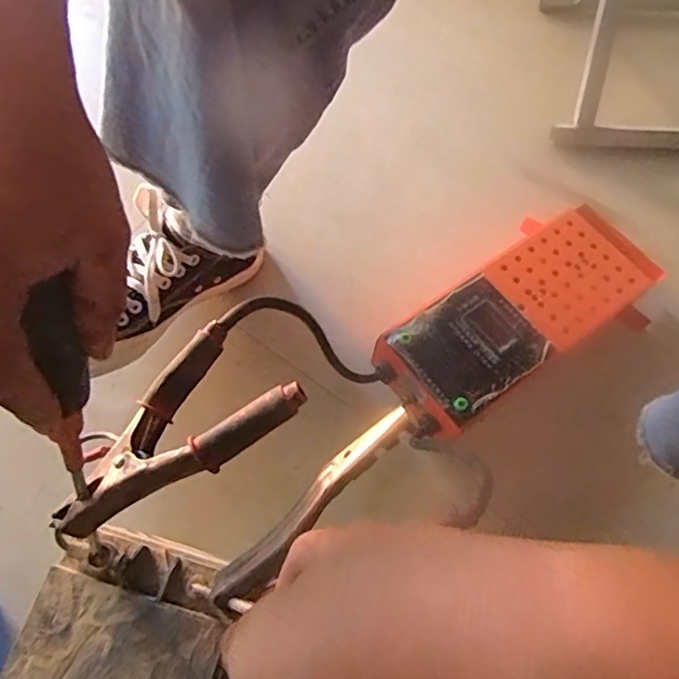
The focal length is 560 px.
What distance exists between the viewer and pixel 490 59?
2.376ft

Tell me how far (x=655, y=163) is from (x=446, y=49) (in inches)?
11.79

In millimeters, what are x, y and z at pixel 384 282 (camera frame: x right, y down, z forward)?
(49, -62, 607)

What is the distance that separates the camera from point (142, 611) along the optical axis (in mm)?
309

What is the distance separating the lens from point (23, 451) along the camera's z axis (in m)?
0.519

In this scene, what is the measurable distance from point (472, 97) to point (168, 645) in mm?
677

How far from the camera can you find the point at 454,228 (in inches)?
24.27

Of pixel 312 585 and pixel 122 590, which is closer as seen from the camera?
pixel 312 585

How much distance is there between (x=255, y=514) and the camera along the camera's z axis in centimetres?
51.1

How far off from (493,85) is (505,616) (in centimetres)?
71.2

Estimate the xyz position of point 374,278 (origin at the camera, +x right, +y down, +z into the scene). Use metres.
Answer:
(0.039, -0.067, 0.611)

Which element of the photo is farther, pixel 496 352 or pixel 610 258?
pixel 610 258

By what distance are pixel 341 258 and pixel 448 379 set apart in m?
0.216

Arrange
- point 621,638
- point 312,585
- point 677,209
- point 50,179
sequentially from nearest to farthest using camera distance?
point 621,638
point 312,585
point 50,179
point 677,209

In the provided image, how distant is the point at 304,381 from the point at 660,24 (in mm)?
727

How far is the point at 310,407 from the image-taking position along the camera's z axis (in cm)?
54.8

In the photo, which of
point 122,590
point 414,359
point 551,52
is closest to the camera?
point 122,590

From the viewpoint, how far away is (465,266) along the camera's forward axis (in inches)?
23.21

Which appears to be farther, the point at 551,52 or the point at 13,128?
the point at 551,52

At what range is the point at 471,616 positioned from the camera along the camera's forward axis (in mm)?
139

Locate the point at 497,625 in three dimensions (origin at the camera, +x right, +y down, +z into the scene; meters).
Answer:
(0.039, 0.070, 0.136)

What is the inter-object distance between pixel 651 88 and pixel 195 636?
0.885 meters

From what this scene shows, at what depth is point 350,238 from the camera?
0.627 meters
